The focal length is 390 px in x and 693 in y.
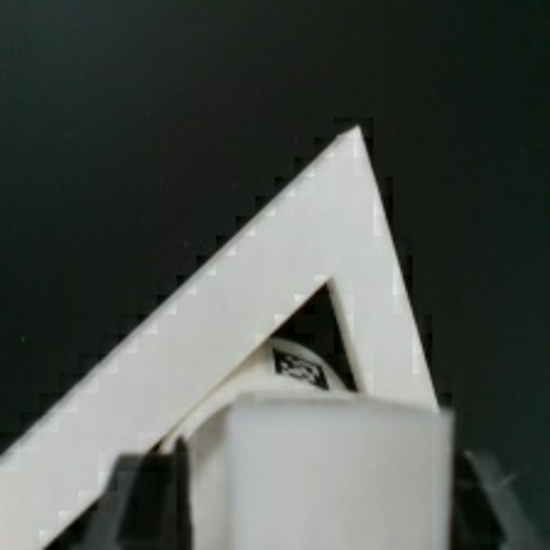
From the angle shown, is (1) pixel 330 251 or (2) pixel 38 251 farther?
(2) pixel 38 251

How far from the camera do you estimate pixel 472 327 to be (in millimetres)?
160

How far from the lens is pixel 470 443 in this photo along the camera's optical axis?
164 millimetres

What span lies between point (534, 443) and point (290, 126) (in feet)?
0.42

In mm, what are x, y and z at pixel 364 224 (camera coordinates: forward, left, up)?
(125, -28, 8)

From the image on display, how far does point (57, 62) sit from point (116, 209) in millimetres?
36

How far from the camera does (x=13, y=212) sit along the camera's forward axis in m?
0.15

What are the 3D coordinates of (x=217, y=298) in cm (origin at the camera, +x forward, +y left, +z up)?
(12.4, 2.0, -0.5)

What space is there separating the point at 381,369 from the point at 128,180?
0.10 m

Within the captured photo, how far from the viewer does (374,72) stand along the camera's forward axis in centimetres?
15.1

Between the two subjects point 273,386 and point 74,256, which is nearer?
point 273,386

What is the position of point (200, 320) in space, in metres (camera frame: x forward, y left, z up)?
(0.124, 0.025, -0.009)

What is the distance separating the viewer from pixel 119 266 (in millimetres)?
150

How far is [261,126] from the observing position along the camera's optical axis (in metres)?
0.15

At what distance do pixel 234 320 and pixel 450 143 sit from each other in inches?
3.74

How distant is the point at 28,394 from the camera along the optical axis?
15.1 cm

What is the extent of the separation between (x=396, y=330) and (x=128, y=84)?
10.9 cm

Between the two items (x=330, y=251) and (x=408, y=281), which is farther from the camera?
(x=408, y=281)

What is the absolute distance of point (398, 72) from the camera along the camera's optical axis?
5.95 inches

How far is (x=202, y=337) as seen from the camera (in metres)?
0.12
